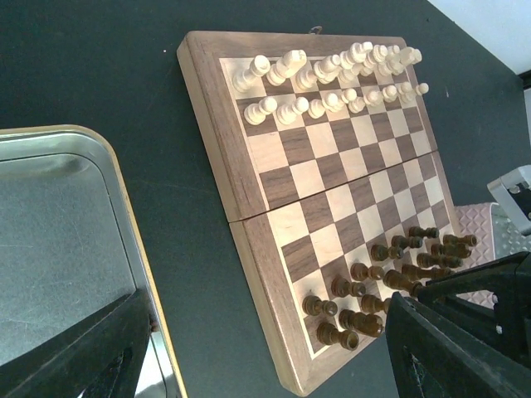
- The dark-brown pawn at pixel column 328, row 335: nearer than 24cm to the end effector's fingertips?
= yep
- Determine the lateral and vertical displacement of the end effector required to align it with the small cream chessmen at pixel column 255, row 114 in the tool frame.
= 1.2cm to the left and 2.5cm up
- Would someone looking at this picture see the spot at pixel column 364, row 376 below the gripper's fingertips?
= yep
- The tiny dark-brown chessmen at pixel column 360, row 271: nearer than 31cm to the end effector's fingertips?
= yep
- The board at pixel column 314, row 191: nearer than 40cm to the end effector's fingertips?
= yep
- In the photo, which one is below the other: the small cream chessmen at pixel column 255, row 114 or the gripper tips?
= the gripper tips
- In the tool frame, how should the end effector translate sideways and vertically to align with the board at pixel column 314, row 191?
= 3.7cm to the right and 4.0cm down
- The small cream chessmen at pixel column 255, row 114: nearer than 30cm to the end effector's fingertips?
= yep
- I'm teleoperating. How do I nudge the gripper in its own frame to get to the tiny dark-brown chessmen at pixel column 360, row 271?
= 7.9cm to the right, 10.6cm down and 15.8cm forward
